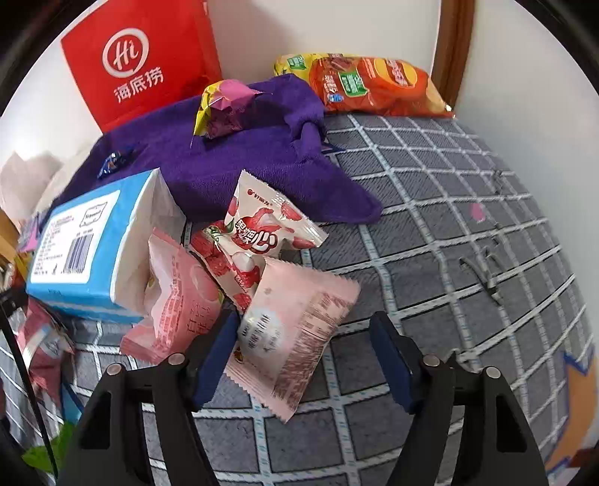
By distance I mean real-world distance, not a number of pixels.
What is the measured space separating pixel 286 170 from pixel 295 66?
0.253m

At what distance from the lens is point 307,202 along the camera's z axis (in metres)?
0.147

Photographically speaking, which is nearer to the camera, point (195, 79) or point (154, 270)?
point (154, 270)

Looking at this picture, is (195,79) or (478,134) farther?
(478,134)

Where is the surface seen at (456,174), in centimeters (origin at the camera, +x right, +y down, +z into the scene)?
(15.2, -8.1, 18.4)

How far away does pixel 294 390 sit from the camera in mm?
99

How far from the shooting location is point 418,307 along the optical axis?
0.123m

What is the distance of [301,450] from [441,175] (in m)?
0.239

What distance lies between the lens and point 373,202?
0.504ft

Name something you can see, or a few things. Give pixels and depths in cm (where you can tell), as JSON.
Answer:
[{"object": "white lychee candy packet", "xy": [258, 224], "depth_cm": 13.5}, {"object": "blue tissue pack", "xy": [82, 243]}, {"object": "pale pink packet", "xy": [292, 329], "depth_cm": 10.4}]

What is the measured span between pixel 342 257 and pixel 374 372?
0.072 m

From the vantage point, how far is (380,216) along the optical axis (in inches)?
6.12

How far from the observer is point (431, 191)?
0.169m

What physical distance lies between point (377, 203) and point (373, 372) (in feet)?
0.364

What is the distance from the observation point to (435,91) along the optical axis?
0.715 ft

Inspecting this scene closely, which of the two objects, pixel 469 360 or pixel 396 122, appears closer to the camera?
pixel 469 360

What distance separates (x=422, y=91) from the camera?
0.216 meters

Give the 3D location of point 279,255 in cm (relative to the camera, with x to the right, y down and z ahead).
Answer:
(-1.4, 0.0, 12.8)
